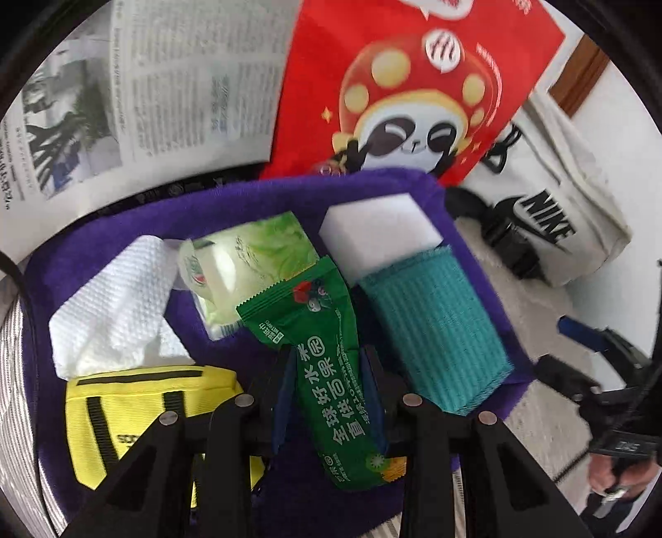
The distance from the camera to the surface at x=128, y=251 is 11 cm.
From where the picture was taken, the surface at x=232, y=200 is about 14 cm away.
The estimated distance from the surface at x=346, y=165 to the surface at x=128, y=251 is 16 cm.
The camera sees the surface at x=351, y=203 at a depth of 17 cm.
